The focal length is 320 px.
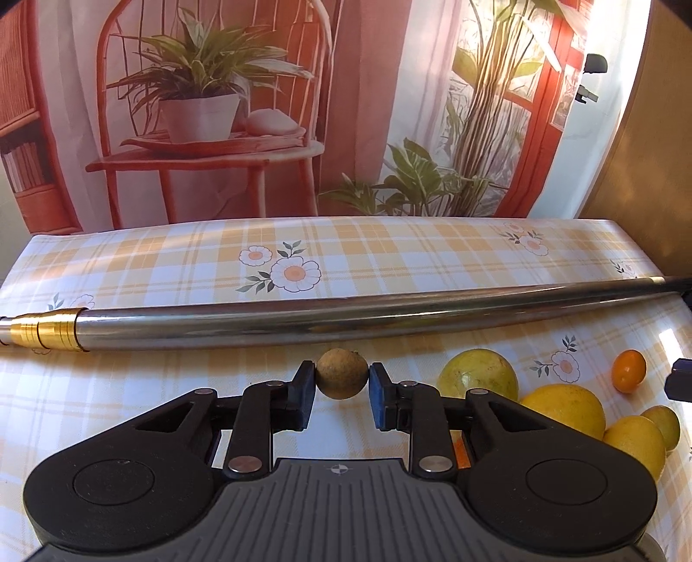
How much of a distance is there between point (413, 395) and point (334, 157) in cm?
53.4

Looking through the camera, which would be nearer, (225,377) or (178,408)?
(178,408)

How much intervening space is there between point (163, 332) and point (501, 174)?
65.6cm

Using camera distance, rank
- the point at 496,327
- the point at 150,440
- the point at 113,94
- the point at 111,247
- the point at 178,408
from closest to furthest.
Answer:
the point at 150,440, the point at 178,408, the point at 496,327, the point at 111,247, the point at 113,94

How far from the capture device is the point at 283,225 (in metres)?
0.298

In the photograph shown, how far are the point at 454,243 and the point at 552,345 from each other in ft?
0.451

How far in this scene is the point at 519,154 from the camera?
0.546 meters

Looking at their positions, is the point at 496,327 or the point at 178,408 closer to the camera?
the point at 178,408

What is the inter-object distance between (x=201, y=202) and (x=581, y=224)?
67.0 cm

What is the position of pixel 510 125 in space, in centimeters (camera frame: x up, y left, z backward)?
(32.1, -32.7, -49.9)

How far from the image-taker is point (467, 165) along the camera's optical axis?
0.572m

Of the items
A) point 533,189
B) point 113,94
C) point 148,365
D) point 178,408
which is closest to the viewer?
point 178,408

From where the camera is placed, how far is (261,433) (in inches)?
2.90

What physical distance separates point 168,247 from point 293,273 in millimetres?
119

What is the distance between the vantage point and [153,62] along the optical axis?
13.93 inches

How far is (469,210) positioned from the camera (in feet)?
2.088

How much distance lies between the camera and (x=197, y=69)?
0.385 metres

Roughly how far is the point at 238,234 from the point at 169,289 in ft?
0.282

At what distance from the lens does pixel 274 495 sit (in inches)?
2.00

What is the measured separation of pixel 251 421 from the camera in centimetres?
7.8

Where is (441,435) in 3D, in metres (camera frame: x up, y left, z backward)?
(-0.035, -0.025, -0.071)

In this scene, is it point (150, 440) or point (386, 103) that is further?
point (386, 103)

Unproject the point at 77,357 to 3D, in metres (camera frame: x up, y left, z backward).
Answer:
(-0.045, 0.182, -0.166)
